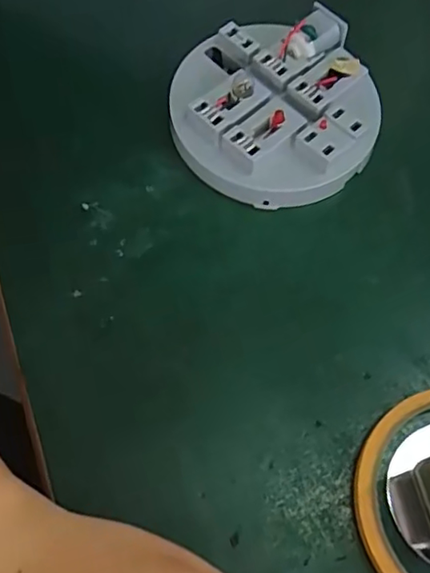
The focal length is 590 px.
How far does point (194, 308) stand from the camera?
10.47 inches

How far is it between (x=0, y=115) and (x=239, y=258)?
0.25 meters

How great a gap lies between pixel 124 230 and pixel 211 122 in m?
0.07

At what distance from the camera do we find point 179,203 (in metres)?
0.28

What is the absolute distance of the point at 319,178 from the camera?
27.1cm

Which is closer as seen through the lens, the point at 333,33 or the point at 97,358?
the point at 97,358

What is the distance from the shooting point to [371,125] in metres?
0.28

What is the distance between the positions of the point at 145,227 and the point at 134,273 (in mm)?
23

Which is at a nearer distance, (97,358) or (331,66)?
(97,358)

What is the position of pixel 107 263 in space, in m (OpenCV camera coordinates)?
(-0.048, -0.010, 0.268)

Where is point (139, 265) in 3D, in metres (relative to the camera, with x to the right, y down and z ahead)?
(-0.034, -0.010, 0.271)

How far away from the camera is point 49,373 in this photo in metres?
0.25

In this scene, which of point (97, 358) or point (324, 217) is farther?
point (324, 217)

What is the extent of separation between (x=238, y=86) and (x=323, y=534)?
0.662 ft

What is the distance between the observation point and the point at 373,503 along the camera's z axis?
0.22 metres

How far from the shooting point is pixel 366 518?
22.0 cm

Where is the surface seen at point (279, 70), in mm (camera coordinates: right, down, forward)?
(32, -108, 289)

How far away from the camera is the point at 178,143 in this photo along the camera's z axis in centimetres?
28.5

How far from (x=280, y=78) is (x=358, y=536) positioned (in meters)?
0.21

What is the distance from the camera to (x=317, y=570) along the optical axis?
0.22m

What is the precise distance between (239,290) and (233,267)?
11 millimetres
